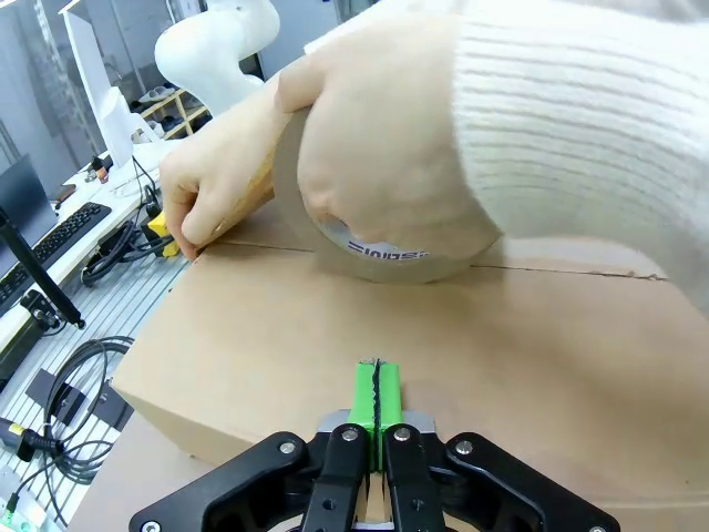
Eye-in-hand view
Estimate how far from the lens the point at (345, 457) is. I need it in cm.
9.0 cm
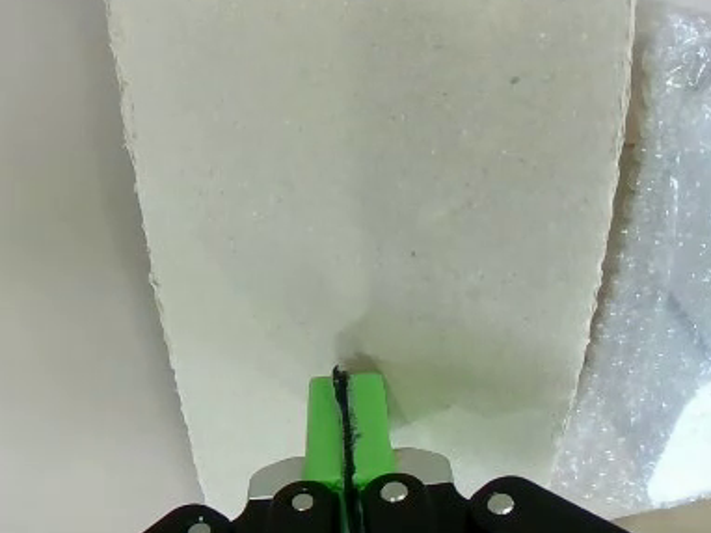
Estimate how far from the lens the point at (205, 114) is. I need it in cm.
12.0 cm
